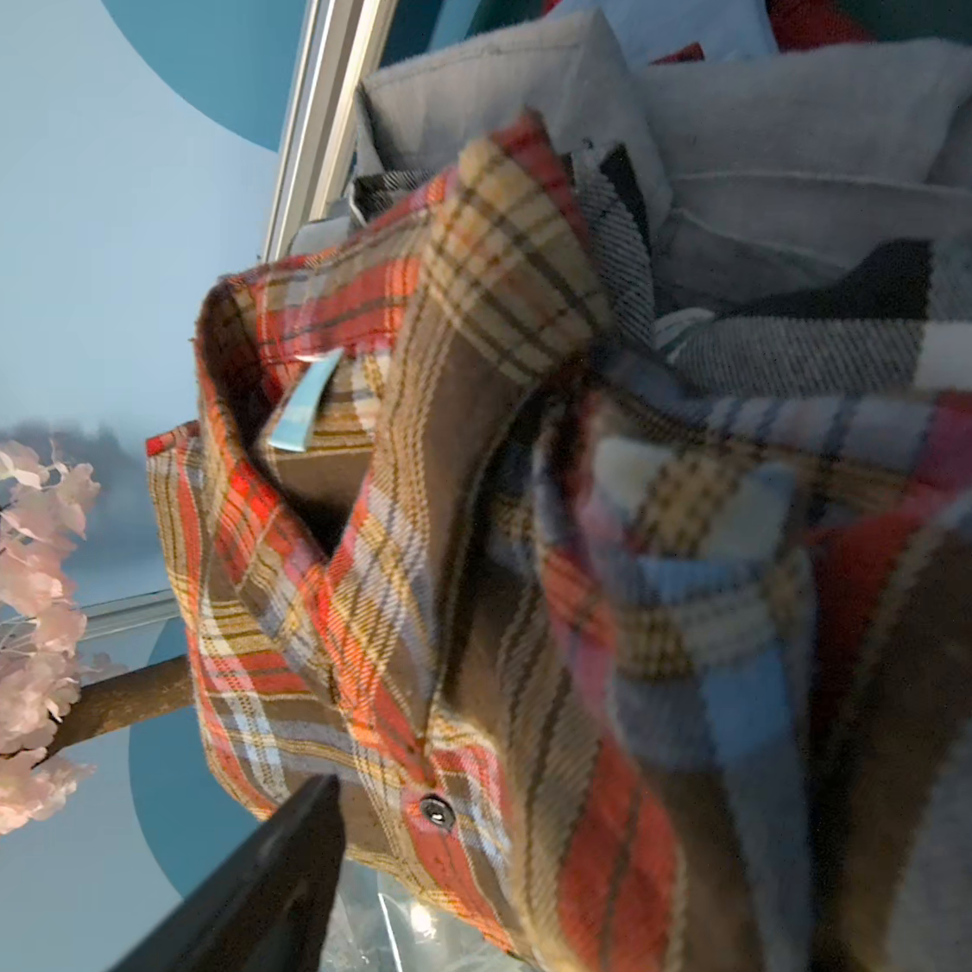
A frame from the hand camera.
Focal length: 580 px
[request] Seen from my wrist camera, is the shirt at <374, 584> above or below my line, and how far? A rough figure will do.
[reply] up 2 centimeters
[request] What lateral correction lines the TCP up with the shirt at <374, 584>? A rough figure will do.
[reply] left 4 centimeters
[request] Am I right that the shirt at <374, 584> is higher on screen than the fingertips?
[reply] yes
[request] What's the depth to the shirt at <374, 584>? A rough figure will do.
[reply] 12 centimeters
